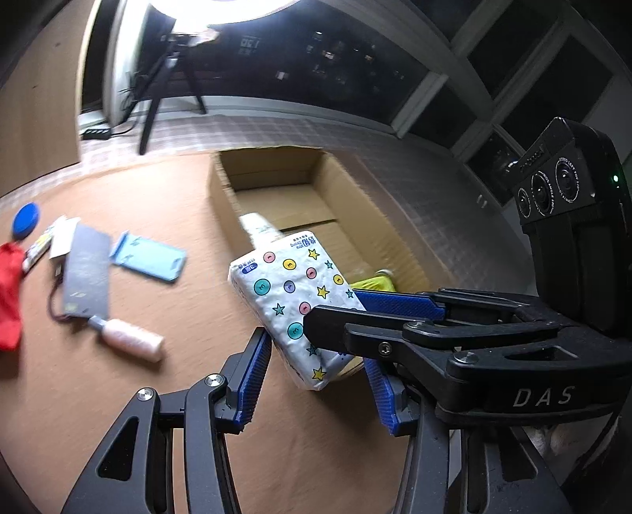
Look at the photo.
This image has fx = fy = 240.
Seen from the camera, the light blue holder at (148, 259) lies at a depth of 7.7 inches.
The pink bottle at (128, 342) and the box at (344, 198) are 11.7 inches apart.
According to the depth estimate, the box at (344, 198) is 12.6 inches from the camera.
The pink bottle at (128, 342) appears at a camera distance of 5.6 inches.
